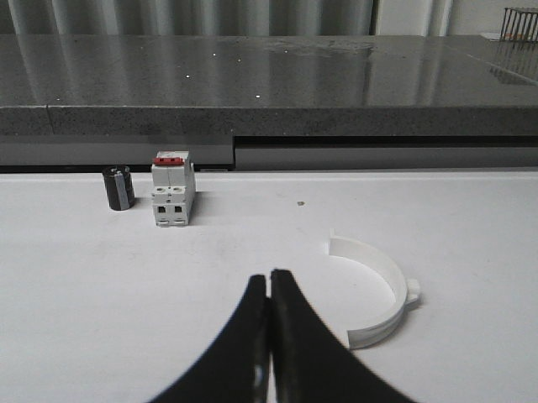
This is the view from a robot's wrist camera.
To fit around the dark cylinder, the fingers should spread 3cm.
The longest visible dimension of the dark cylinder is 5cm.
